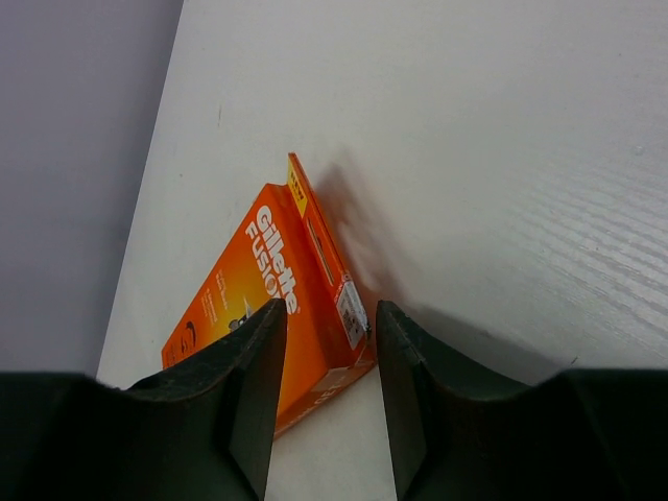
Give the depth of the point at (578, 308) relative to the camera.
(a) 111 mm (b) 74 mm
a
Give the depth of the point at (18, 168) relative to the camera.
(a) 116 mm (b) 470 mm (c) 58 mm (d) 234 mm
b
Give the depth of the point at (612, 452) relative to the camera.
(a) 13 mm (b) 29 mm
b
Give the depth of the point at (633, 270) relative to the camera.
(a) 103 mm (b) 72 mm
a
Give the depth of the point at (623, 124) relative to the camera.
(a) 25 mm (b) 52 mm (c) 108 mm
c
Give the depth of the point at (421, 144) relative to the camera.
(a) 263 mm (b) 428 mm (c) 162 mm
c
